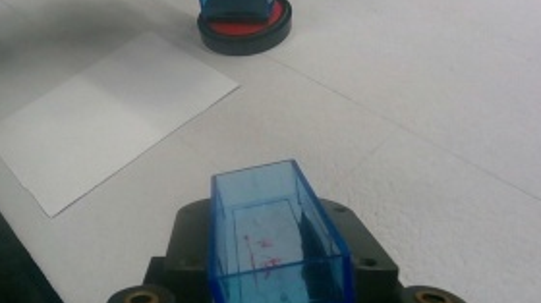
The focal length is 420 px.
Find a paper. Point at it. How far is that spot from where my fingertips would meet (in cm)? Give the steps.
Where the fingertips would meet: at (256, 234), depth ≈ 11.2 cm
Paper: at (66, 141), depth ≈ 27.2 cm
Ahead = object depth - fingertip depth = 27.2 - 11.2 = 16.0 cm
Right of the fingertips ≈ -11.1 cm
Down from the fingertips ≈ -5.1 cm
Straight-line distance = √(ahead² + right² + down²) = √(16.0² + (-11.1)² + (-5.1)²) = 20.1 cm
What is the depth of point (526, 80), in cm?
24.8
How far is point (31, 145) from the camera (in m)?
0.275
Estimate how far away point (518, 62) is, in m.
0.257
